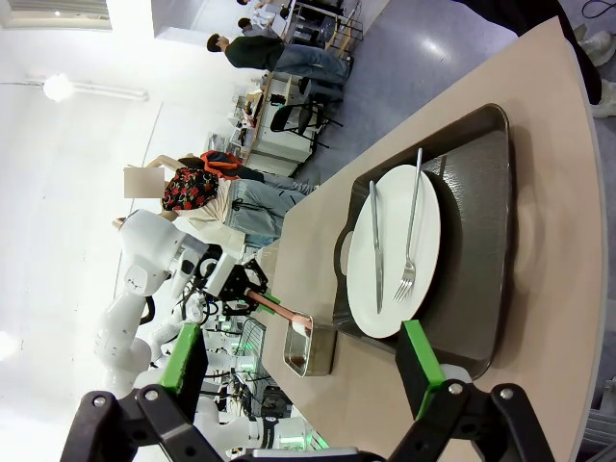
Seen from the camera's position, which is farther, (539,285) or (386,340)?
(386,340)

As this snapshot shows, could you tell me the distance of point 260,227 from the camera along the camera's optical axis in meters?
2.094

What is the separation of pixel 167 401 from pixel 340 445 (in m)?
0.557

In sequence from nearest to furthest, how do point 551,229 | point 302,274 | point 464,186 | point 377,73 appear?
point 551,229 → point 464,186 → point 302,274 → point 377,73

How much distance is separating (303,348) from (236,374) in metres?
1.602

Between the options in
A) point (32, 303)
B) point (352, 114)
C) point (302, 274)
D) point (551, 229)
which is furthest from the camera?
point (32, 303)

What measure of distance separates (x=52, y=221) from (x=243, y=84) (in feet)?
9.567

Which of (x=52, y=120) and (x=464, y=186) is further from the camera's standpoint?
(x=52, y=120)

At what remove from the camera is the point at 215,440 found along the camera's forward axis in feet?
3.017

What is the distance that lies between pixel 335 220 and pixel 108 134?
413.0 centimetres

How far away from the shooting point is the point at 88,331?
142.22 inches

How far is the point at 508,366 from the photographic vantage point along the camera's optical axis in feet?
0.909

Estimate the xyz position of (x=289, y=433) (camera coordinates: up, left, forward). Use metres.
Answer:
(-0.649, 0.066, 1.032)

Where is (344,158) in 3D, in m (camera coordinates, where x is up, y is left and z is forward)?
(0.709, -0.313, 3.065)

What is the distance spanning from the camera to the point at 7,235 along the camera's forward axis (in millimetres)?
3239

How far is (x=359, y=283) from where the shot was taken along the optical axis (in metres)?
0.576

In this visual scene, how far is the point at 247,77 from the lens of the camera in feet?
12.316

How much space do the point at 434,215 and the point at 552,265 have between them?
17.3 cm

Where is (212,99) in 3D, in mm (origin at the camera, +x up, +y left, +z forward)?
(1767, 1241, 4126)

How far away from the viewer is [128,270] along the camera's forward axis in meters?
0.635

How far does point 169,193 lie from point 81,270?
278.6 cm

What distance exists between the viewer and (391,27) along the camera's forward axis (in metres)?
2.524

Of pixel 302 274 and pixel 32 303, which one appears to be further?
pixel 32 303
